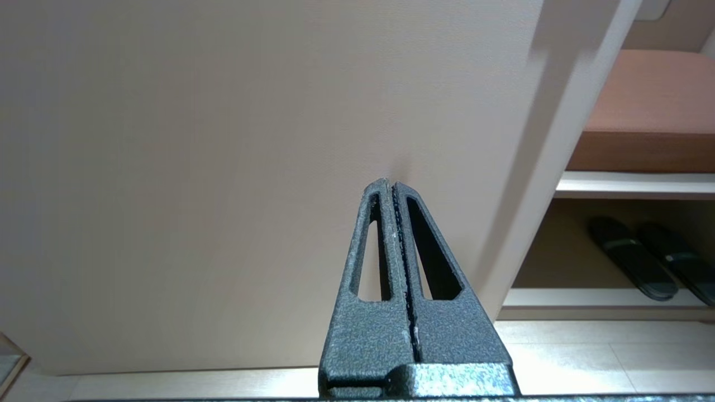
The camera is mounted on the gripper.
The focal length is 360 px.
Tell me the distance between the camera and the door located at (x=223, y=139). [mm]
451 mm
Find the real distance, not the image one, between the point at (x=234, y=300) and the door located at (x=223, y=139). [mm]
341 mm
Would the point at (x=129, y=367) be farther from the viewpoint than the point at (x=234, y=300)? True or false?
true
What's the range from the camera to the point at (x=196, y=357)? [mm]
805 mm
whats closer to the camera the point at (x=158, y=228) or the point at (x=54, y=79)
the point at (x=54, y=79)
